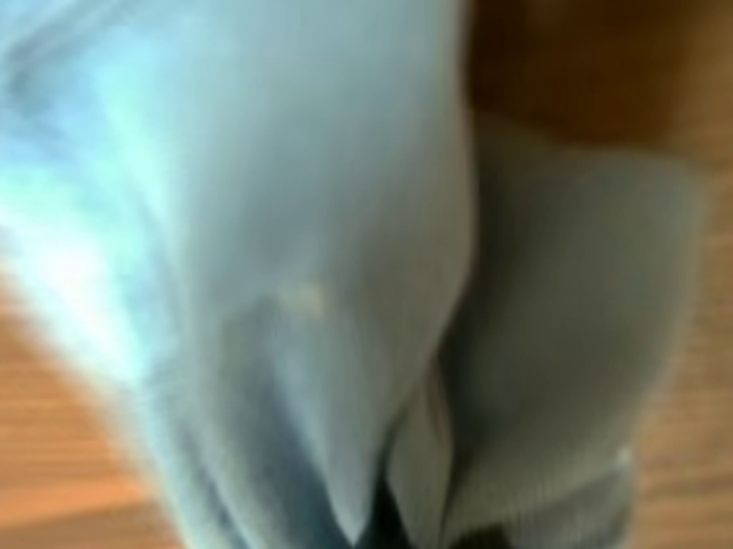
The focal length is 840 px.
Estimate the camera's range to the spot at (586, 120). In centimeters, please. Digits only.
Answer:
12.0
depth from camera for the spot at (635, 506)
In centimeters, please. Digits only.
Answer:
15.7
I'd like to know which is nearer the camera: the spot at (244, 22) or the spot at (723, 470).
Answer:
spot at (244, 22)
For this image, determine the depth of the spot at (353, 89). In centimeters, please. Digits only.
Answer:
11.9
Do you think the spot at (576, 345) or the spot at (643, 547) is closer to the camera?
Answer:
spot at (576, 345)
Please compute the straight-line distance between the spot at (353, 89) and the spot at (723, 470). In centimeters, please. Digits only.
Answer:
9.6
